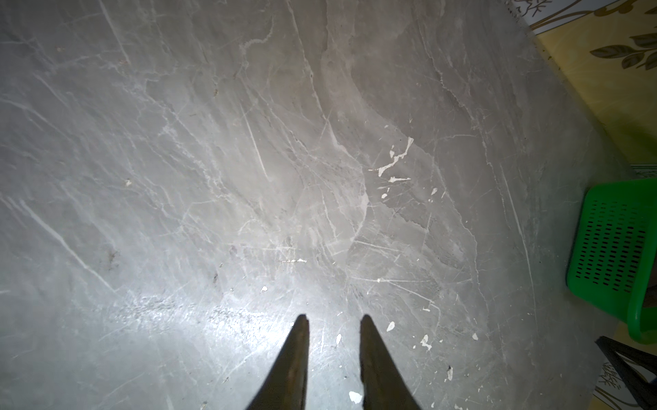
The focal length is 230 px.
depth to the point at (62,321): 17.2 cm
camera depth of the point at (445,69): 26.2 cm
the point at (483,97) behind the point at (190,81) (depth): 9.9 cm
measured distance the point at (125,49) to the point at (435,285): 37.4 cm
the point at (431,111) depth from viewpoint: 26.1 cm
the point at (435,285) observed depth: 29.3 cm
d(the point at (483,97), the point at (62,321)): 45.5 cm
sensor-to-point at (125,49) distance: 17.0 cm
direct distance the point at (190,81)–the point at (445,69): 26.1 cm
